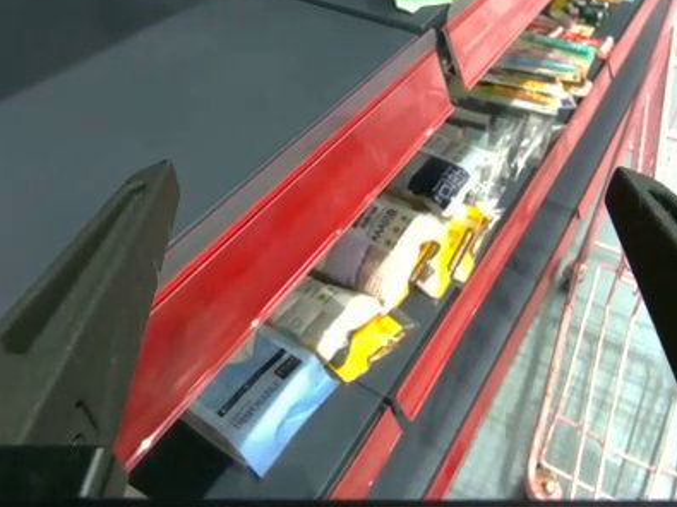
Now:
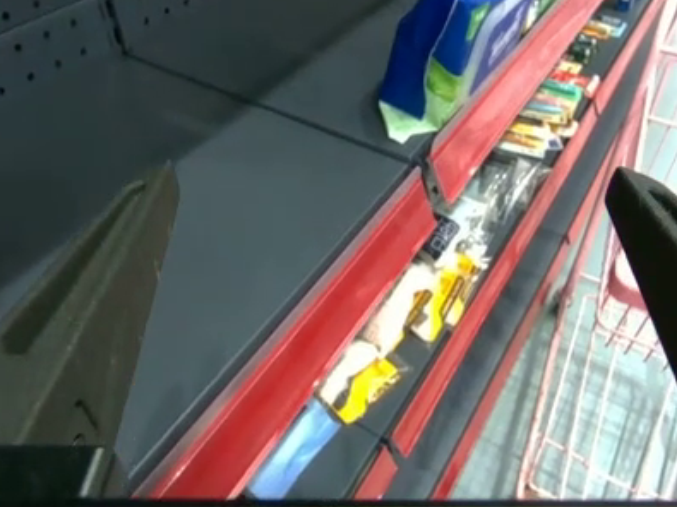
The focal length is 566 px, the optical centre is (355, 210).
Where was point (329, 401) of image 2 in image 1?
[327, 357]
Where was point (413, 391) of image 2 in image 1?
[419, 349]
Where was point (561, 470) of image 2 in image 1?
[575, 447]
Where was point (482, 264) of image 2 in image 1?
[494, 215]
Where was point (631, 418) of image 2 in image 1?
[647, 397]
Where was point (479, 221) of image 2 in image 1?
[489, 173]
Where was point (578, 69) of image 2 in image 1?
[590, 31]
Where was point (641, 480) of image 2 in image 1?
[660, 459]
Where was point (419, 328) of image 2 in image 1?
[425, 283]
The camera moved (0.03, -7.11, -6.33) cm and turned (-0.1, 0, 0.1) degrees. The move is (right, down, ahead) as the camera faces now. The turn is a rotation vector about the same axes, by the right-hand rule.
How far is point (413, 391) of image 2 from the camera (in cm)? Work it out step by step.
Same point in image 1: (419, 349)
Lens distortion: small
Without the rotation = (419, 349) rotated by (0.1, 0, -0.1) degrees = (419, 348)
Shift in y = 348 - 391 = -43 px
Pixels from centre = 348 - 210 = 138 px
Depth = (focal length · move down - pixels from centre · move ahead) / shift = (566 · (-7.11) - 138 · (-6.33)) / (-43) = (-4024.26 - (-873.54)) / (-43) = -3150.72 / (-43) = 73.3 cm
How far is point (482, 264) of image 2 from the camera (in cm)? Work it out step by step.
Same point in image 1: (494, 215)
Lens distortion: small
Without the rotation = (494, 215) rotated by (0.1, 0, -0.1) degrees = (494, 214)
Shift in y = 214 - 264 = -50 px
Pixels from centre = 214 - 210 = 4 px
Depth = (focal length · move down - pixels from centre · move ahead) / shift = (566 · (-7.11) - 4 · (-6.33)) / (-50) = (-4024.26 - (-25.32)) / (-50) = -3998.94 / (-50) = 80.0 cm
